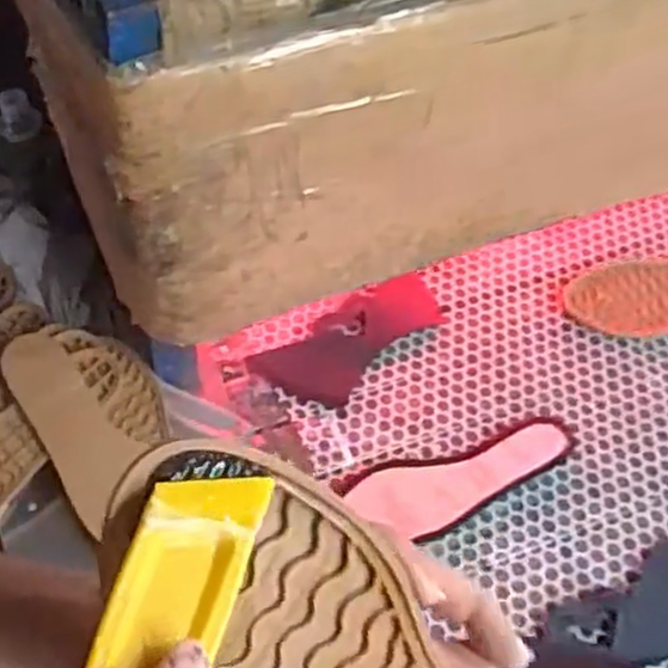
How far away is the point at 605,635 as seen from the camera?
2.366ft

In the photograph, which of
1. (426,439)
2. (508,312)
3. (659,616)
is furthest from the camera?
(508,312)

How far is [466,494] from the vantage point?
2.589 ft

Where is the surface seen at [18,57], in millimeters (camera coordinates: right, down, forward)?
(-417, -363, 1110)

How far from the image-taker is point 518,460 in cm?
81.3

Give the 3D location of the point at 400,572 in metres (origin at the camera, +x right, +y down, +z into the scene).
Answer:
(0.021, 0.079, 0.286)

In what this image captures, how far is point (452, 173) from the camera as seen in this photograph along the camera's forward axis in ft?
2.256

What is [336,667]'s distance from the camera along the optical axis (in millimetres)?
283

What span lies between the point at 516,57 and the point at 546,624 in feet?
1.423

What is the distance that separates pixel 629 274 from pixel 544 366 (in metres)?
0.150

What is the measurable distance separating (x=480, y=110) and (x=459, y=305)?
307mm

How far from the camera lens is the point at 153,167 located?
1.839 feet

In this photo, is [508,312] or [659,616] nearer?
[659,616]

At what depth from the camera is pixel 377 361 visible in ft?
2.858

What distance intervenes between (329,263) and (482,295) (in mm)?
277

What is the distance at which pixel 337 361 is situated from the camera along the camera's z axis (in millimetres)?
867

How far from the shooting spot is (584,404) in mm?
869

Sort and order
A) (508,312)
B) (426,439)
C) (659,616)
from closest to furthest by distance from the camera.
(659,616) → (426,439) → (508,312)

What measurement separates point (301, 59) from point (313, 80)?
19mm

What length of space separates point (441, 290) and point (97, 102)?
1.574ft

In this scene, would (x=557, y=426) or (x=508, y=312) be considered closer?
(x=557, y=426)

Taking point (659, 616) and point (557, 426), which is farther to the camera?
point (557, 426)

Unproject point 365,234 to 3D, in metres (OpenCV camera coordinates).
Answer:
(0.020, -0.077, 0.705)
